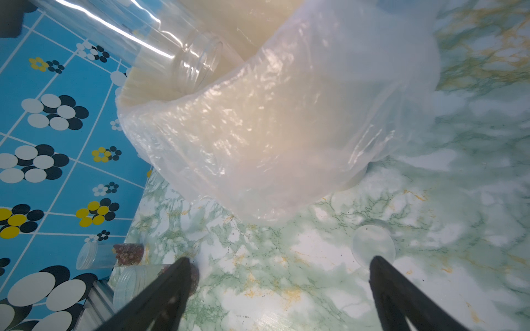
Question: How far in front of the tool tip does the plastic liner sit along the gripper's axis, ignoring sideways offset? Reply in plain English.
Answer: 3.1 centimeters.

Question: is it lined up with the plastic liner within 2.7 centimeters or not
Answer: No

